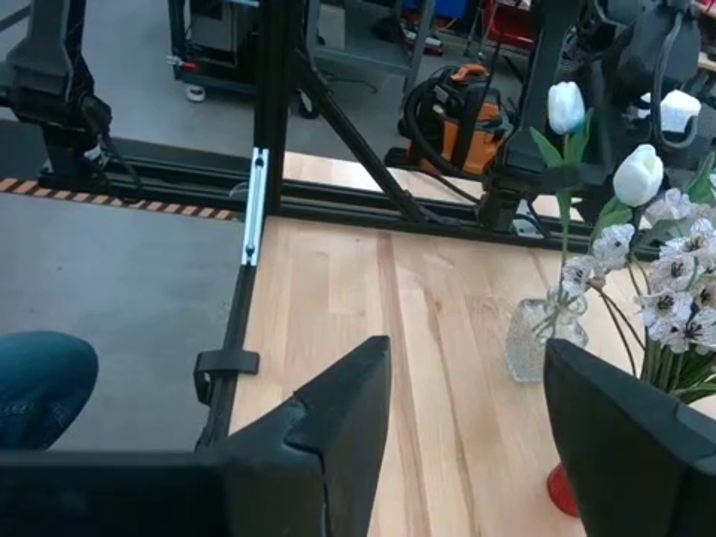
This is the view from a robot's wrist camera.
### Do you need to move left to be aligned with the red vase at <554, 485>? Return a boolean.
false

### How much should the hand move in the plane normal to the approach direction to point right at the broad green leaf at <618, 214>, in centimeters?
right 14.9 cm, down 4.1 cm

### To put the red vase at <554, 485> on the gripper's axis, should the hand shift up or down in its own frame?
down

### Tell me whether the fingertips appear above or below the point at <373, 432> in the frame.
above

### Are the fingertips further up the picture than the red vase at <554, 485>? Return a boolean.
true

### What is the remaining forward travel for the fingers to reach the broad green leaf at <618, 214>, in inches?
11.8 in

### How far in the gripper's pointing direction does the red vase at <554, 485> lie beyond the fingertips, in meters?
0.279 m

